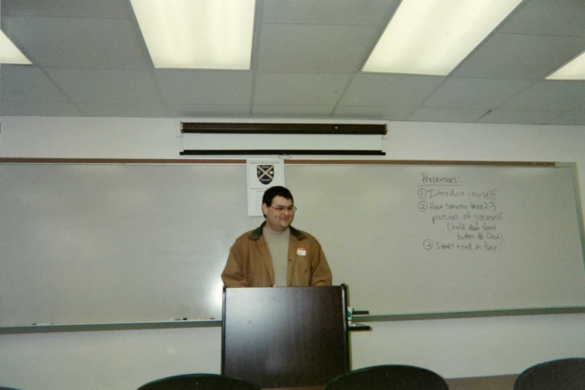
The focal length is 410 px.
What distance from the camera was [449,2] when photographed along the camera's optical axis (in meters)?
2.18

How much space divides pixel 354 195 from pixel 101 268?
2.16 m

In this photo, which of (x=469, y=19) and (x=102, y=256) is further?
(x=102, y=256)

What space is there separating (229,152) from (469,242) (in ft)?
7.49

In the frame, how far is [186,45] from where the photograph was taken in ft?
8.27

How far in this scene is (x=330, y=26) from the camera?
229cm

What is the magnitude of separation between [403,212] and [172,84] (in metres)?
2.19

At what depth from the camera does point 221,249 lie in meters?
3.38

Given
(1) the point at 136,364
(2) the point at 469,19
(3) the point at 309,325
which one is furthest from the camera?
(1) the point at 136,364

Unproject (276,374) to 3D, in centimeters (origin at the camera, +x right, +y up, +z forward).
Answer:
(-5, -59, 135)

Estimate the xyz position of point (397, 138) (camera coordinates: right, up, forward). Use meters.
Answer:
(0.97, 0.52, 3.77)

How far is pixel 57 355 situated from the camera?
10.3ft

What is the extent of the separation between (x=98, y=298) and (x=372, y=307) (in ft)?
7.26

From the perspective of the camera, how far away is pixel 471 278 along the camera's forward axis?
361 centimetres

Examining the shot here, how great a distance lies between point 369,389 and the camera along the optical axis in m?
1.20

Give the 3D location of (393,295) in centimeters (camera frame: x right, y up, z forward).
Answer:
(86, -86, 348)

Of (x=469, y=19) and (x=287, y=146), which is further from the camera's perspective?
(x=287, y=146)

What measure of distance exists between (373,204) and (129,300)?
2.17 meters

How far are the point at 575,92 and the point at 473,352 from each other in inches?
90.9

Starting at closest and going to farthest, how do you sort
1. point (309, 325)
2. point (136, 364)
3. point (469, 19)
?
point (309, 325) < point (469, 19) < point (136, 364)

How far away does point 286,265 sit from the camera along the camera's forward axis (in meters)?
2.64

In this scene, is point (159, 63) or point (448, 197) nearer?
point (159, 63)

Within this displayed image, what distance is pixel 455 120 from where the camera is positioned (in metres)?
3.83
